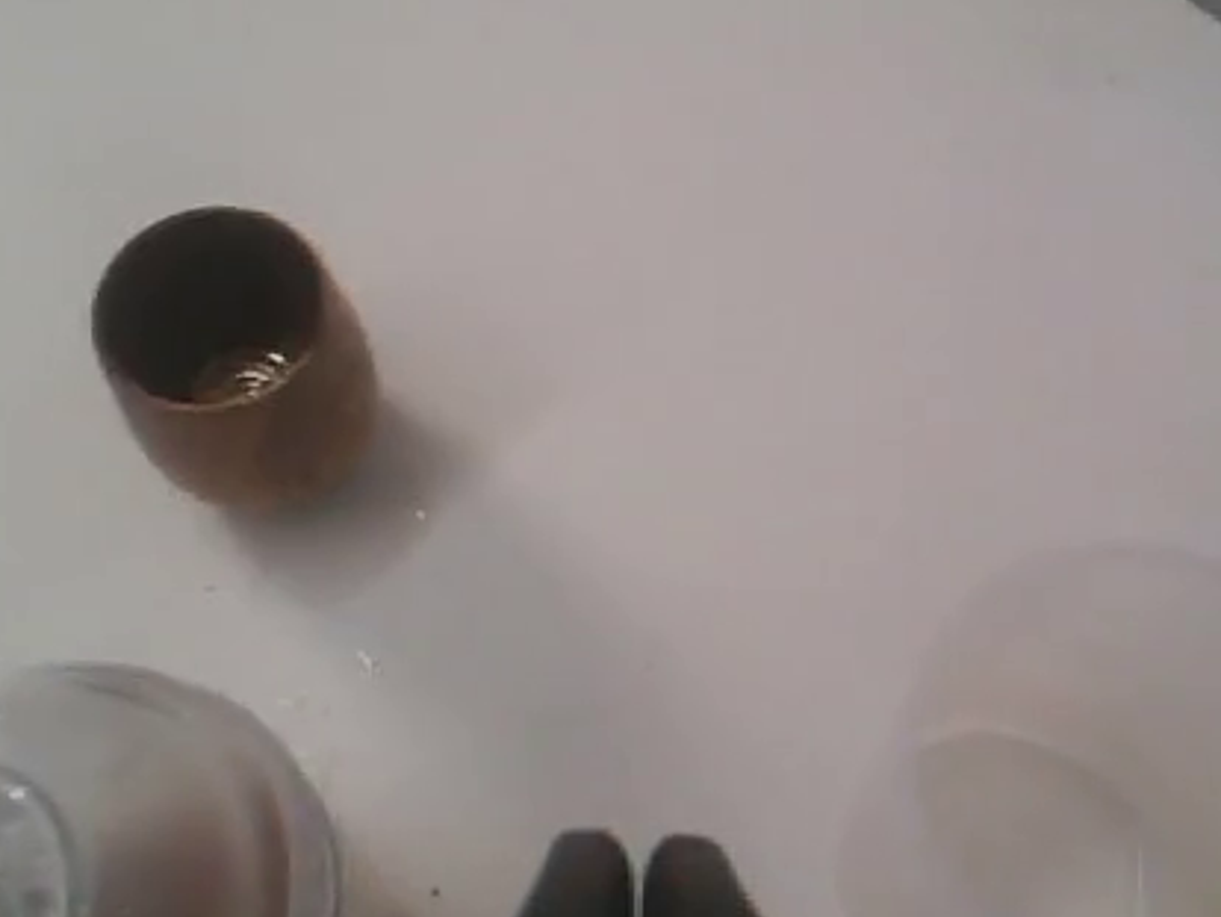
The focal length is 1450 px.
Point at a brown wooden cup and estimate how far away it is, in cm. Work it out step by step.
Position in the image: (228, 334)
Opposite edges: (168, 220), (307, 497)
Span in the image = sqrt((307 - 168)**2 + (497 - 220)**2) = 310 px
Real span ~ 8.4 cm
Distance from the camera = focal length * real span / span in the image = 1450 * 8.4 / 310 = 39.3 cm
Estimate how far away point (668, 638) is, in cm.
43.8
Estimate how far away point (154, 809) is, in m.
0.25
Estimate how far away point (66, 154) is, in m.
0.51
